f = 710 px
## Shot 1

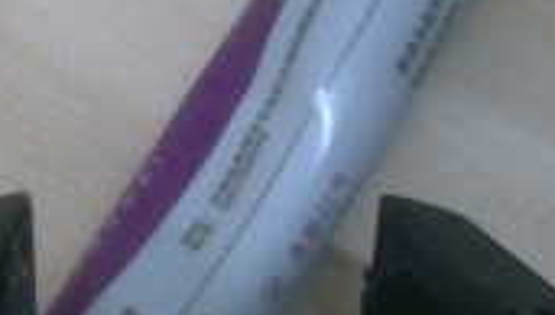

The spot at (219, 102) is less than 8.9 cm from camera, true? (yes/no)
No.
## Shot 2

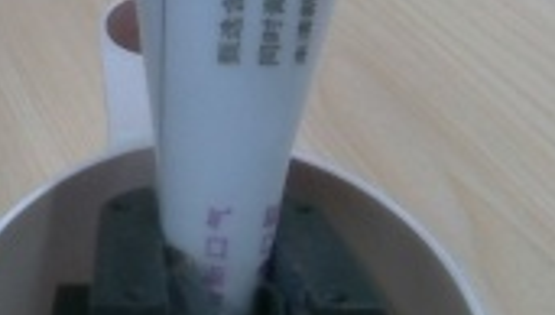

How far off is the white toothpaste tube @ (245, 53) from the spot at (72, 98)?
20.3 cm.
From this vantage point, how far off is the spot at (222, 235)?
8.3 cm.
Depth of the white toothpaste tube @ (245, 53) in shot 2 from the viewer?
7.4 cm.
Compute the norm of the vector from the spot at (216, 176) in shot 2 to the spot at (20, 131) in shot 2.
18.9 cm.
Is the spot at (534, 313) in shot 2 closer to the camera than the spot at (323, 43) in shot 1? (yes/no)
No.
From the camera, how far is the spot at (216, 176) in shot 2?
7.9 cm.
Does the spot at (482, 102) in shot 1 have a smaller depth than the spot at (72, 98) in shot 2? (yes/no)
Yes.
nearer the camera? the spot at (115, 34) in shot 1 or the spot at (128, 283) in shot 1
The spot at (128, 283) in shot 1.
